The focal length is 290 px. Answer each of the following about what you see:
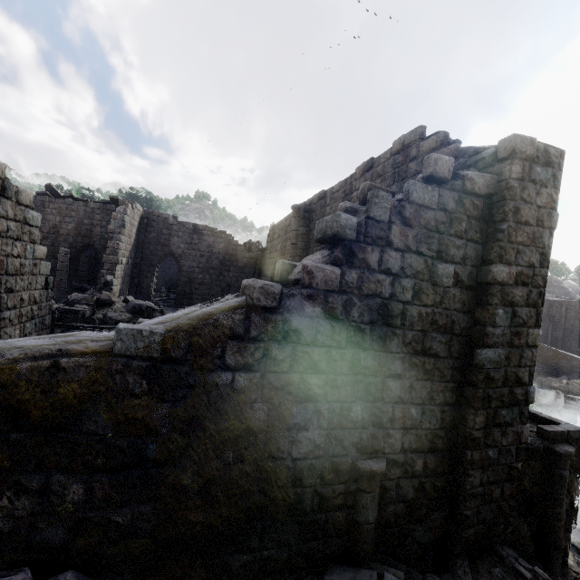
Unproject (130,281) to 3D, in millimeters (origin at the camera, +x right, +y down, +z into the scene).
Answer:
(-11260, -610, 20531)

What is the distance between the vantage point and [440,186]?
4.85m

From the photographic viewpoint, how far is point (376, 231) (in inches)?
178

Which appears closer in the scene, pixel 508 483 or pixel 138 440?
pixel 138 440

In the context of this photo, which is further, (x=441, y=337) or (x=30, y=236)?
(x=30, y=236)

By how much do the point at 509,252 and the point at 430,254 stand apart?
143 centimetres

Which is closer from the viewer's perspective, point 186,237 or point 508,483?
point 508,483

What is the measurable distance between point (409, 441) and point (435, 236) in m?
3.49

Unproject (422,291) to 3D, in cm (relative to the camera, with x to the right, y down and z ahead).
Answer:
(221, 2, 484)

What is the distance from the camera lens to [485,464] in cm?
506

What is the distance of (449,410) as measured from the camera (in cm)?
512

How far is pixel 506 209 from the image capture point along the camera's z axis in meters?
4.91

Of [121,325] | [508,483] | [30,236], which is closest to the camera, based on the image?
[121,325]

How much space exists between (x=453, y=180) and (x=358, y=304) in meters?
2.76

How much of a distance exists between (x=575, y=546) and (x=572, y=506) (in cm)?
428

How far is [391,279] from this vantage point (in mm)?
4652

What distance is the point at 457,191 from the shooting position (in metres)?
4.95

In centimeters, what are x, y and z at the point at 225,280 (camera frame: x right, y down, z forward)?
(-516, -76, 2311)

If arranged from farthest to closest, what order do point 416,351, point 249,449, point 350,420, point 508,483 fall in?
point 508,483 → point 416,351 → point 350,420 → point 249,449

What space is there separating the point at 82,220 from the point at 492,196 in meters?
23.4

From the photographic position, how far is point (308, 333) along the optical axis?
4.26m

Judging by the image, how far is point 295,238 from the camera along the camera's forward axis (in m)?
14.3

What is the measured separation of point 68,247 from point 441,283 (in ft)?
76.1
